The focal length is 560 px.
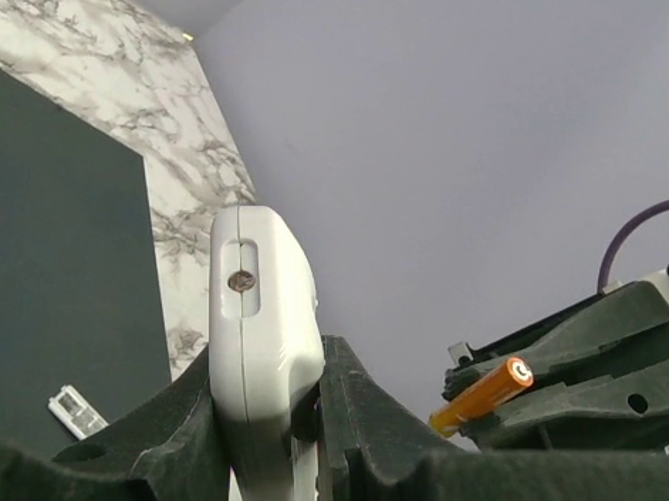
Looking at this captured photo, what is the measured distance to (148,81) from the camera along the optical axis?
75.1 centimetres

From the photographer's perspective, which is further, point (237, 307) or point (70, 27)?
point (70, 27)

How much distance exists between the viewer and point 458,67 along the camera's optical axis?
2.714ft

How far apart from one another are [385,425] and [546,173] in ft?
2.509

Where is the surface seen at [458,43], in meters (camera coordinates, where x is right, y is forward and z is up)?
(0.178, 0.827, 0.299)

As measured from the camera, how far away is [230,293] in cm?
10.3

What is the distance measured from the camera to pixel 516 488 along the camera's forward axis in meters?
0.033

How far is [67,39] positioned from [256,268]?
641mm

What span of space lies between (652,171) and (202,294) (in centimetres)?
59.3

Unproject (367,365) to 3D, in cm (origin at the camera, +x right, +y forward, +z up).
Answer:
(5.1, 87.2, -18.2)

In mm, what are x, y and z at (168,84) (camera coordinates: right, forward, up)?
(-240, 800, 239)

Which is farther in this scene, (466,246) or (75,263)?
(466,246)

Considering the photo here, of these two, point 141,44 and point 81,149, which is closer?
point 81,149

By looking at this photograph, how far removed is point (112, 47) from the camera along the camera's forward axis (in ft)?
2.321

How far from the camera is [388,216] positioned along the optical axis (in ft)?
2.829

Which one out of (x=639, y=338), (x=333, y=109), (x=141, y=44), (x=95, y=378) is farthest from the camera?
(x=333, y=109)

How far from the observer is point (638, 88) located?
0.746 m

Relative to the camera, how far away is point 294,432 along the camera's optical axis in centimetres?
10.7

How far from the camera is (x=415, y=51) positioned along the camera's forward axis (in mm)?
849

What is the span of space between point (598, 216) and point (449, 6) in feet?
1.208

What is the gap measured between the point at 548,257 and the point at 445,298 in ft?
0.506

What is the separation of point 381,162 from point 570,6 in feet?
1.069

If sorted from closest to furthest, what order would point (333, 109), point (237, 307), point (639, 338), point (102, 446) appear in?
point (102, 446) → point (237, 307) → point (639, 338) → point (333, 109)
